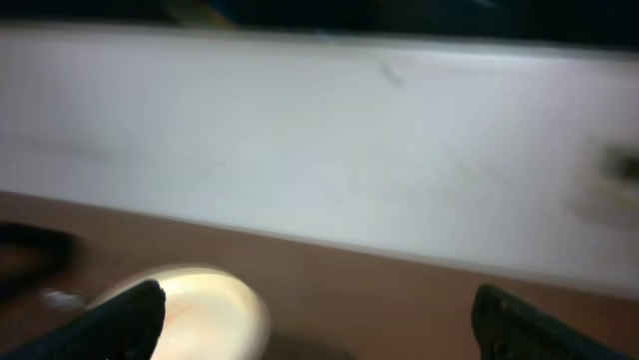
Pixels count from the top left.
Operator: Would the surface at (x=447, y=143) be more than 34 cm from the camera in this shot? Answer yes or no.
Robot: yes
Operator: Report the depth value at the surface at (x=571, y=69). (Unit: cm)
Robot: It's 50.2 cm away.
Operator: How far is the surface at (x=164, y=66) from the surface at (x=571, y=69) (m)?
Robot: It's about 0.728 m.
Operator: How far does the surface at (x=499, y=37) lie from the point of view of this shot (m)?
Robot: Estimated at 0.514 m.
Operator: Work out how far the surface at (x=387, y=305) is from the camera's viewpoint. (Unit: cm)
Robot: I'd estimate 49.8 cm.
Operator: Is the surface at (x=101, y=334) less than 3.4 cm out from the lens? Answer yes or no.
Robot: no
